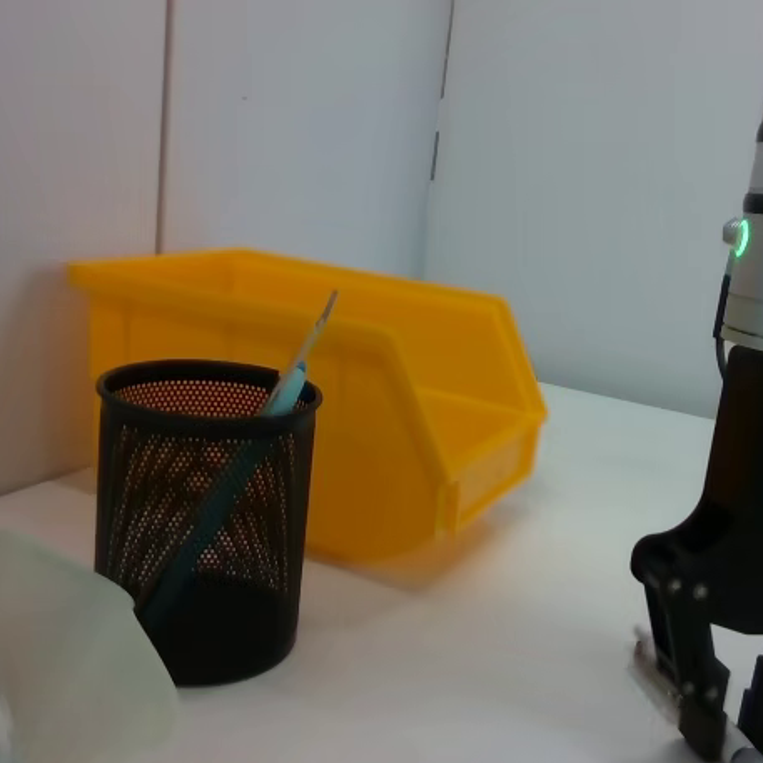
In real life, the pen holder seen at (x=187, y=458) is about 5.1 inches long.
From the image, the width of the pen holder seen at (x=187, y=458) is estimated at 3.0 inches.
